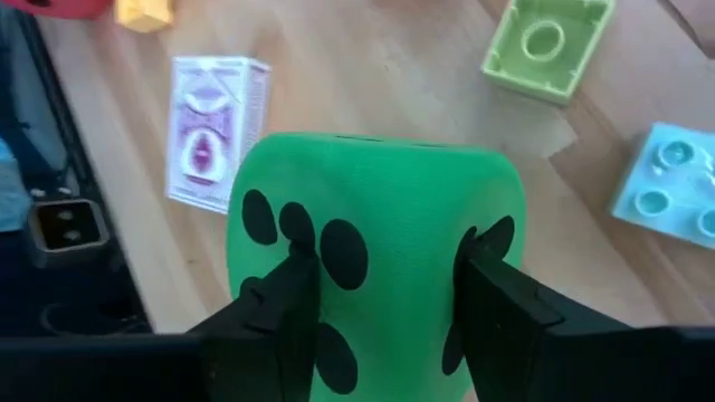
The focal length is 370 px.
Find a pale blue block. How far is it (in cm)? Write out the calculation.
Location: (664, 201)
Endpoints: (662, 231), (694, 131)
Span in the image = √((694 - 662)² + (231 - 131)²) = 105 px
Real span ≈ 3.2 cm
Depth = focal length × real span / span in the image = 370 × 3.2 / 105 = 11.3 cm
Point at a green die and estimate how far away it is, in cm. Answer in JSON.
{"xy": [381, 200], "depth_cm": 8.0}
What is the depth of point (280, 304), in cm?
6.8
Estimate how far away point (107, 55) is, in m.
0.305
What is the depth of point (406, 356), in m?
0.083
